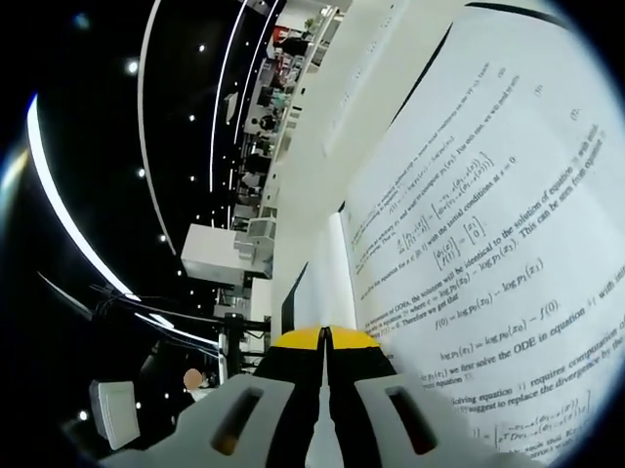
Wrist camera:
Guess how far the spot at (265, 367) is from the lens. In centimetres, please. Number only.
6.5

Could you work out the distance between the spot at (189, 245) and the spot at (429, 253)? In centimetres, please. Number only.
495.1

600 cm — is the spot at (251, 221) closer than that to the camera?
yes

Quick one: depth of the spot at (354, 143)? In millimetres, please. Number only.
195

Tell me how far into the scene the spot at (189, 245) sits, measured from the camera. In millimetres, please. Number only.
4001

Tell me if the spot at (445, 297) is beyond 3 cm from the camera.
yes

